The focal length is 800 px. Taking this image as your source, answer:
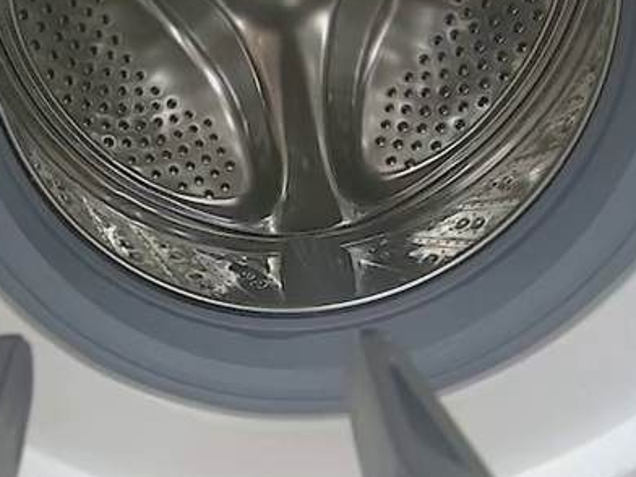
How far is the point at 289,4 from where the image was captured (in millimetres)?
701

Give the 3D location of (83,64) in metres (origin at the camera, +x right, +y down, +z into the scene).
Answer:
(-0.214, -0.159, 0.722)

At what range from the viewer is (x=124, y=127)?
2.449 ft

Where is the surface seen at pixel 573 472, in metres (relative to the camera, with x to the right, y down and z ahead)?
(0.129, 0.121, 0.421)

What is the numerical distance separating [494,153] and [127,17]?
34.7 centimetres

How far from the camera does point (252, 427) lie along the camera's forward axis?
41.6cm

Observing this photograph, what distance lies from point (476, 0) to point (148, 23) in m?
0.28

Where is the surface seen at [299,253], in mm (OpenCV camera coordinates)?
(-19, 16, 762)

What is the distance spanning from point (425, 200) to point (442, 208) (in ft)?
0.07

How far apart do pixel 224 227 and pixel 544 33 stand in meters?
0.33

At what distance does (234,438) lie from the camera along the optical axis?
1.371 feet

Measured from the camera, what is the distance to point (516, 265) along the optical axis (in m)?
0.41

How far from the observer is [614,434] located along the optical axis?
417mm

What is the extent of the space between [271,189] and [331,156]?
0.06m

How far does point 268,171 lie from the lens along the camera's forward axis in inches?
30.24

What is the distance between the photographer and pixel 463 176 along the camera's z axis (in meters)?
0.77

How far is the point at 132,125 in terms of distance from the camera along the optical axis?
0.75 m
